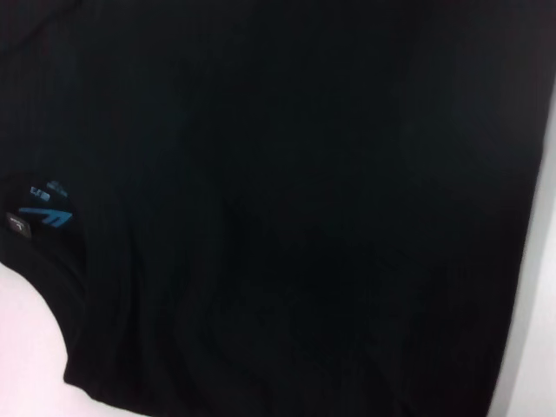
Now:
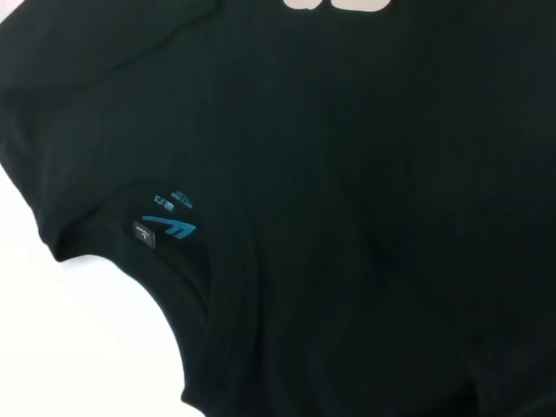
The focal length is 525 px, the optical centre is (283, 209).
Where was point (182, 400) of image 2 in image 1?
[64, 380]
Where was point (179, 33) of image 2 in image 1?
[49, 26]
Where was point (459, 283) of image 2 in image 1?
[301, 241]
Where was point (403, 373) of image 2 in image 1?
[259, 328]
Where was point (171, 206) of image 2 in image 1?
[47, 196]
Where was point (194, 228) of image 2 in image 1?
[70, 215]
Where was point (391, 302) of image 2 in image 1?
[247, 265]
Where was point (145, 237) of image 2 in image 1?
[20, 228]
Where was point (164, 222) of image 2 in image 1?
[41, 213]
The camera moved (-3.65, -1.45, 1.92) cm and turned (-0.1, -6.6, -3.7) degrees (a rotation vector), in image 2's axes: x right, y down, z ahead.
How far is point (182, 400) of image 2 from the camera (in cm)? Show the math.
Same point in image 1: (64, 380)
Lens distortion: small
With the camera's turn undone = (64, 380) rotated by (0.1, 6.6, 3.7) degrees = (122, 360)
Disparity in x = 122 − 182 = -60 px
Pixels from centre = 122 − 283 = -161 px
Depth = (focal length × move right − pixels from centre × move ahead) / disparity = (525 × (-3.65) − (-161) × 1.92) / (-60) = (-1916.25 − (-309.12)) / (-60) = -1607.13 / (-60) = 26.8 cm
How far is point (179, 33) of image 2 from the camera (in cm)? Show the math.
Same point in image 1: (49, 26)
Lens distortion: small
With the camera's turn undone = (49, 26) rotated by (0.1, 6.6, 3.7) degrees = (130, 20)
Disparity in x = 130 − 179 = -49 px
Pixels from centre = 130 − 283 = -153 px
Depth = (focal length × move right − pixels from centre × move ahead) / disparity = (525 × (-3.65) − (-153) × 1.92) / (-49) = (-1916.25 − (-293.76)) / (-49) = -1622.49 / (-49) = 33.1 cm
